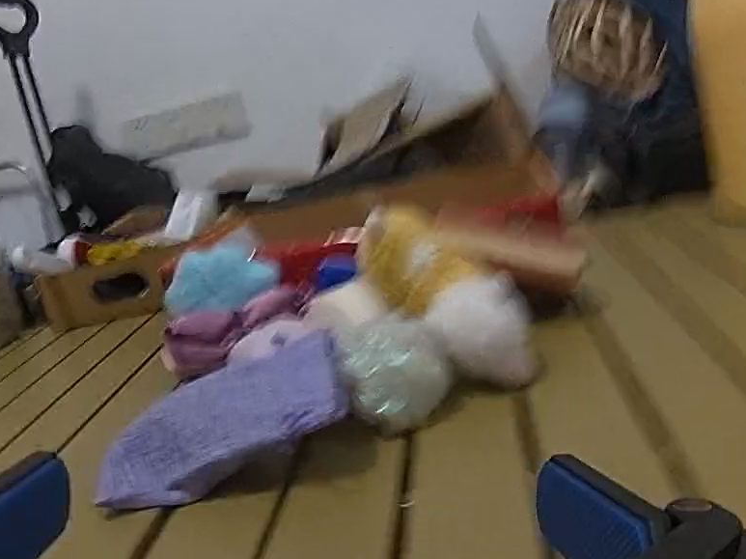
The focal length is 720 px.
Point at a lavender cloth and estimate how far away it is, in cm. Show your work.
Pixel: (236, 414)
Edges: (97, 494), (333, 363)
Size in the image = √((333 - 97)² + (494 - 363)²) = 270 px
True size ≈ 13.8 cm
Depth = focal length · true size / size in the image = 720 · 13.8 / 270 = 36.8 cm
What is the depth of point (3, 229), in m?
1.485
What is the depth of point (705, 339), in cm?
36.7
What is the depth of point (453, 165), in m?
0.915
